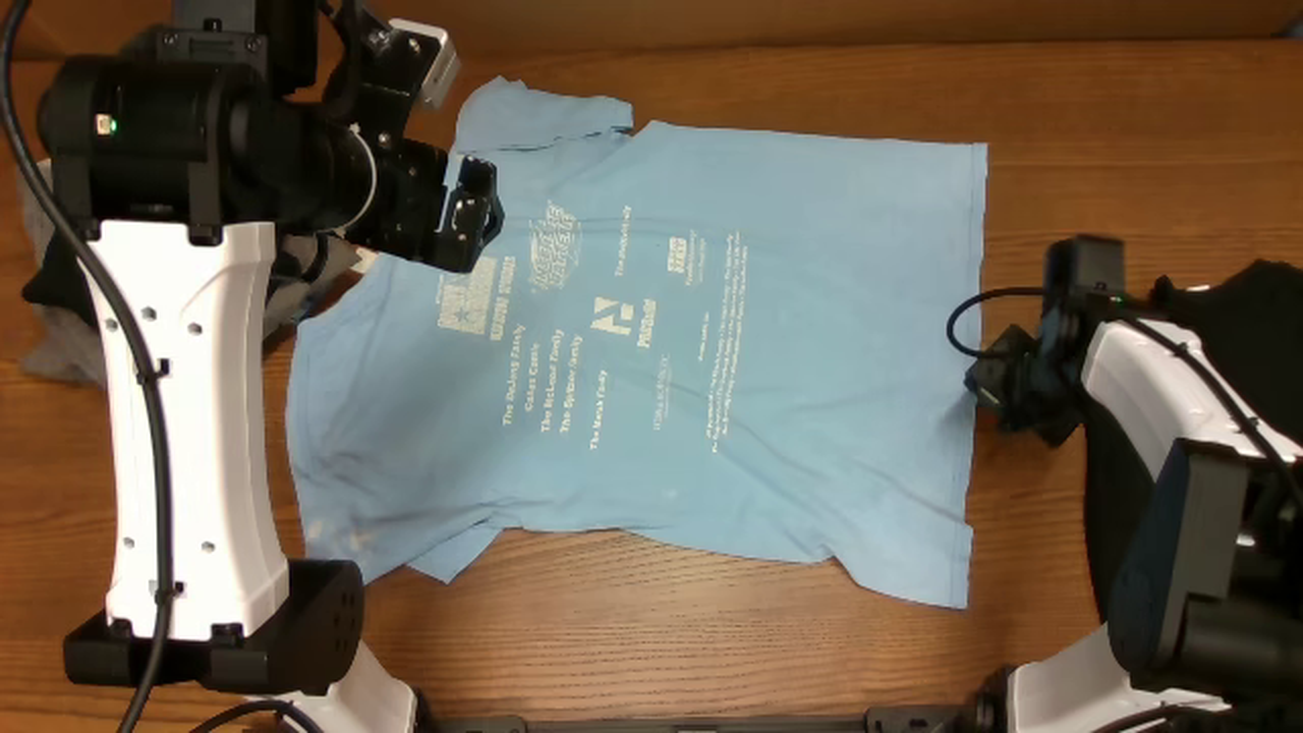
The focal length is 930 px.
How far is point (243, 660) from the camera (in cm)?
39.5
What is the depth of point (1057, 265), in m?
0.756
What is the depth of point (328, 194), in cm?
47.6
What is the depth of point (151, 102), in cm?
35.5
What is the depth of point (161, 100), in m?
0.355
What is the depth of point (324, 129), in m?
0.479
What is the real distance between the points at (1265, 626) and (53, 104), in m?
0.588
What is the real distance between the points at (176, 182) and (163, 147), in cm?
1.3
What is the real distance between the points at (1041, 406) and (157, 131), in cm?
68.6
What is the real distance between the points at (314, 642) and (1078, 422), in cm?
66.1
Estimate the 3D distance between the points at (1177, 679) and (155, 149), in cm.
53.0
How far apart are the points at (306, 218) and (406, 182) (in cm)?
6.5
